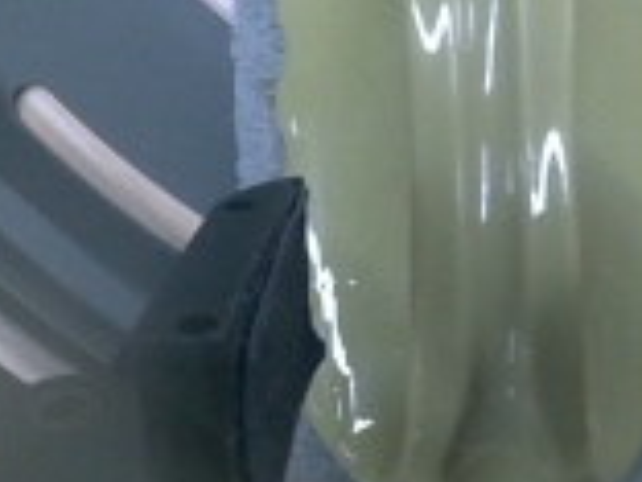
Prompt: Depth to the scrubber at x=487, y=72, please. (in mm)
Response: Approximately 109 millimetres

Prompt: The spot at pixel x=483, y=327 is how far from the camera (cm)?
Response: Approximately 11.3 centimetres

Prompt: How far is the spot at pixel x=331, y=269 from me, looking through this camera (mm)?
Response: Approximately 125 millimetres

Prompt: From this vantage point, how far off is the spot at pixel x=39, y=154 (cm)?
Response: Approximately 17.6 centimetres

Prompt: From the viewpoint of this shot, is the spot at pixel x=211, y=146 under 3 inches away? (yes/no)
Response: No

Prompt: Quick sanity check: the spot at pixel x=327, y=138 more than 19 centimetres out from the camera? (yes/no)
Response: No

